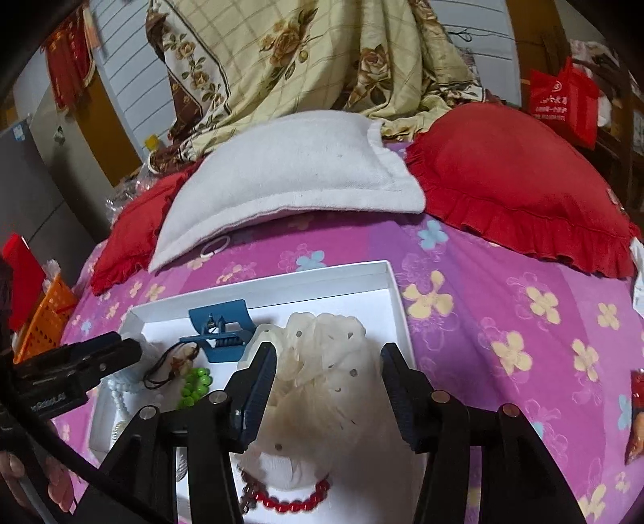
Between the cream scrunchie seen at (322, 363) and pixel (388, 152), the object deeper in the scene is pixel (388, 152).
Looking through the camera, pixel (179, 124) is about 65.8 centimetres away.
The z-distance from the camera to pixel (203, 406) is 7.0 centimetres.
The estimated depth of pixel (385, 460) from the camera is 13.1 centimetres.
